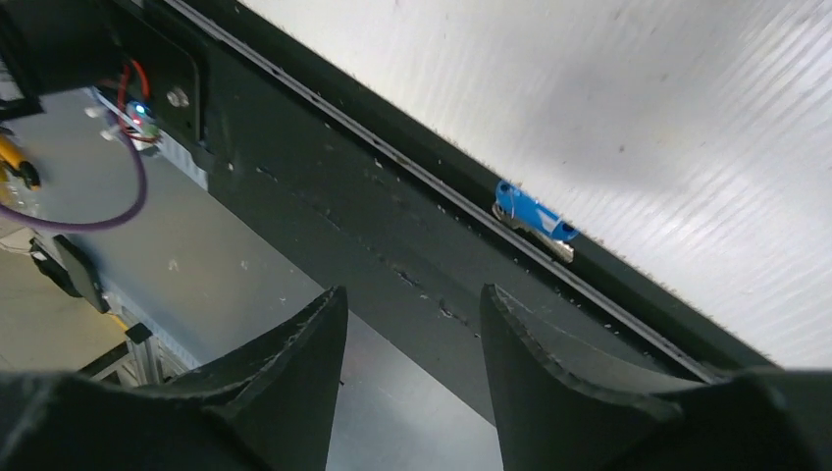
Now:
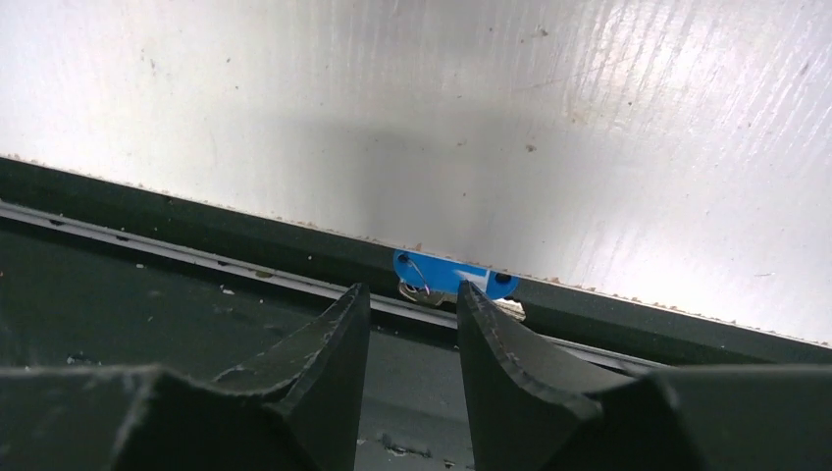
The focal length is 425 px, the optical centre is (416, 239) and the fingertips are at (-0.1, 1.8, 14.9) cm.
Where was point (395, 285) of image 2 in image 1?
[491, 203]
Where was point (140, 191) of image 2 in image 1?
[343, 74]
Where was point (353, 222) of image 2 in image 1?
[482, 151]
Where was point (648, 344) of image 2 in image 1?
[639, 305]
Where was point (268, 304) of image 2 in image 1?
[402, 183]
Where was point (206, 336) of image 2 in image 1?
[352, 188]
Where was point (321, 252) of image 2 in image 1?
[448, 161]
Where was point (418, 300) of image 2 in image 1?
[502, 220]
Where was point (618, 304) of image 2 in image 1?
[634, 273]
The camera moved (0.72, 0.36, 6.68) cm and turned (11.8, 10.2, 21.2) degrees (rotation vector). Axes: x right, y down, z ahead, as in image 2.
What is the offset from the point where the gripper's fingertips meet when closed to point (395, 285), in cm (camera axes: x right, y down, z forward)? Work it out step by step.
Match in image 1: (491, 203)
Lens distortion: small
With the camera's turn undone = (491, 203) rotated by (-11.8, -10.2, -21.2) degrees = (414, 278)
Parallax in x = 414 - 395 = 19 px
Pixels from centre = 414 - 416 = -2 px
Depth = (focal length · move right - pixels from centre · move ahead) / parallax = (425 · 0.72 - (-2) · 6.68) / 19 = (306 - (-13.36)) / 19 = 319.36 / 19 = 16.8 cm
Right of the camera = (x - centre x) · depth / focal length = (395 - 416) · 16.8 / 425 = -0.8 cm
Down from the camera = (y - centre y) · depth / focal length = (285 - 239) · 16.8 / 425 = 1.8 cm
From the fingertips = (right, down, depth) - fingertips = (-0.8, 1.8, 16.8) - (-0.1, 1.8, 14.9) = (-0.7, 0.0, 1.9) cm
Would closing now pinch that exact spot? maybe
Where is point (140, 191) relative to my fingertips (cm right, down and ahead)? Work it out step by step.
Match in image 1: (343, 74)
Lens distortion: small
With the camera's turn undone = (343, 74) rotated by (-11.8, -10.2, -21.2) degrees = (229, 211)
Parallax in x = 229 - 140 = 89 px
Pixels from centre = 229 - 416 = -187 px
Depth = (focal length · move right - pixels from centre · move ahead) / parallax = (425 · 0.72 - (-187) · 6.68) / 89 = (306 - (-1249.16)) / 89 = 1555.16 / 89 = 17.5 cm
Right of the camera = (x - centre x) · depth / focal length = (140 - 416) · 17.5 / 425 = -11.4 cm
Down from the camera = (y - centre y) · depth / focal length = (191 - 239) · 17.5 / 425 = -2.0 cm
From the fingertips = (right, down, depth) - fingertips = (-11.4, -2.0, 17.5) - (-0.1, 1.8, 14.9) = (-11.3, -3.8, 2.6) cm
Would closing now pinch that exact spot? no
